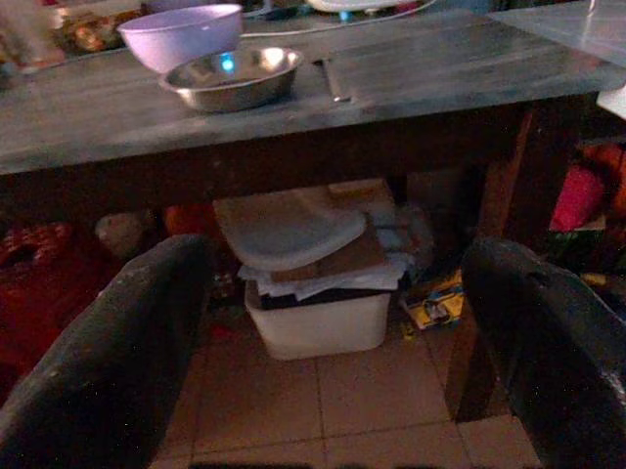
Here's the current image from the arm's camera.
<question>In this photo, does the grey wooden tabletop seen at column 411, row 74 lie less than 200mm from the point the shot was taken from?</question>
<answer>No</answer>
<question>depth from camera for the surface at column 119, row 169
I need it in millimetres. A rough figure will do. Digits only.</question>
<answer>381</answer>
<question>The grey wooden tabletop seen at column 411, row 74 and the surface at column 383, row 21: distance in millimetres? A rough figure will do. Digits only.</question>
<answer>295</answer>
<question>How far off is the surface at column 432, row 54 from whoever took this picture in millimetres? A rough figure will do. Digits only.</question>
<answer>492</answer>
<question>delta depth the surface at column 73, row 28 vs the surface at column 351, row 172 in millimetres? A rough figure will do. Digits only.</question>
<answer>265</answer>
